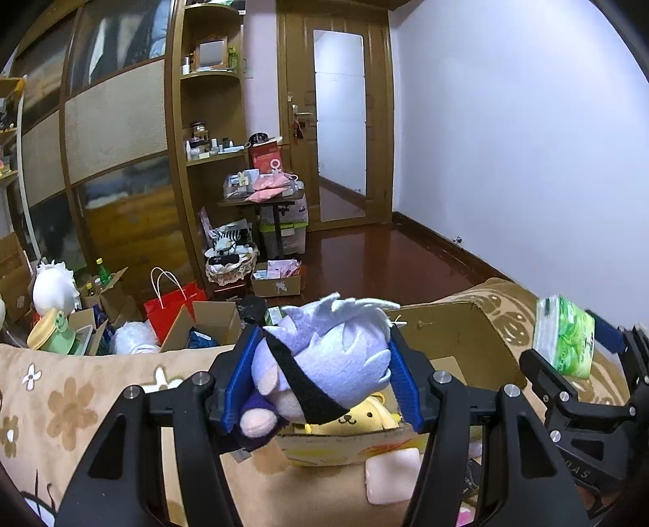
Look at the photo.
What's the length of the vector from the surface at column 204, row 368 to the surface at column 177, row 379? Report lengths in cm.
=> 4.8 centimetres
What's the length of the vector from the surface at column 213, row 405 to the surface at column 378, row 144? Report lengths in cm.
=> 206.7 centimetres
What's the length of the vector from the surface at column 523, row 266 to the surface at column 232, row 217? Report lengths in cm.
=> 164.3 centimetres
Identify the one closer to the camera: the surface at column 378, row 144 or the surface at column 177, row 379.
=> The surface at column 177, row 379
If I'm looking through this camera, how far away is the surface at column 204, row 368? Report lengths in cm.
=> 33.5 centimetres
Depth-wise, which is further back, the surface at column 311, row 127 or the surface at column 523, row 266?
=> The surface at column 311, row 127
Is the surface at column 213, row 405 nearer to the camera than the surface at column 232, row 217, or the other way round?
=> The surface at column 213, row 405
